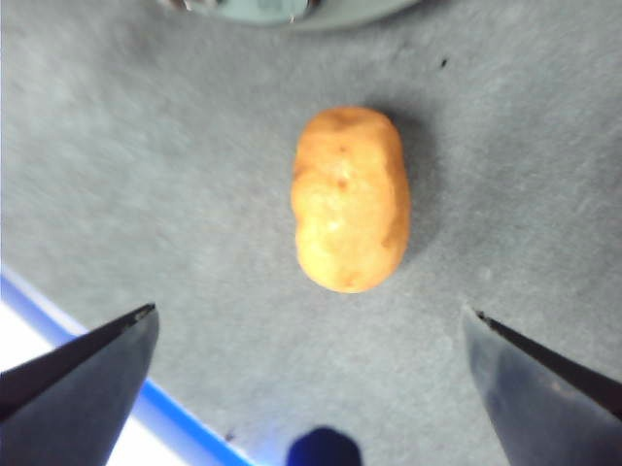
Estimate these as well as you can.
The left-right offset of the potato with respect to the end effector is 15mm to the right.
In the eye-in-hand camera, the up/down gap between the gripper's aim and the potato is 15mm up.
